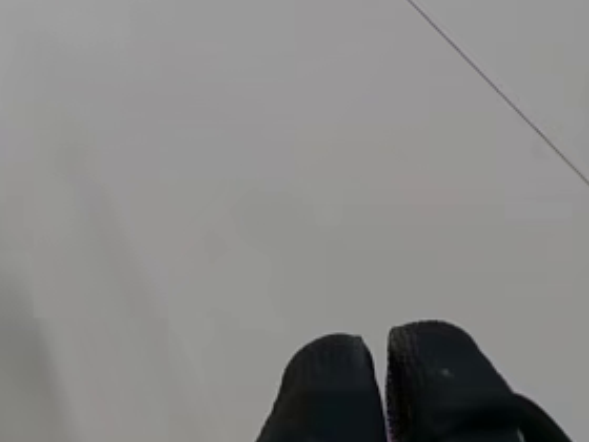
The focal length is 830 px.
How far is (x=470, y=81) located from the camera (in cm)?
45.3

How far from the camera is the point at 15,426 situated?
220mm

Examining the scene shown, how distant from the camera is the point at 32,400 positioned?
0.227 meters

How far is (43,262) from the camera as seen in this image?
0.274 meters

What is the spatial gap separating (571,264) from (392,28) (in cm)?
21.1

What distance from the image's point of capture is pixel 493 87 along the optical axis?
45.1cm

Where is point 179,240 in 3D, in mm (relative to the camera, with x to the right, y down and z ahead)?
(-40, 7, 295)

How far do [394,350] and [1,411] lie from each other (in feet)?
0.543

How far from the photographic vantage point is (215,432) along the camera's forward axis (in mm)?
231

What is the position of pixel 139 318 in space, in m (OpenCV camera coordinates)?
(-0.049, 0.031, 0.261)

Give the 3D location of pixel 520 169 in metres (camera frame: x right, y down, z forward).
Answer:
(0.104, -0.023, 0.385)

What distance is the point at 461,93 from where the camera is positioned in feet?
1.439

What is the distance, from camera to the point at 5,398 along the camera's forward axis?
226mm

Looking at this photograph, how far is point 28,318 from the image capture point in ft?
0.827
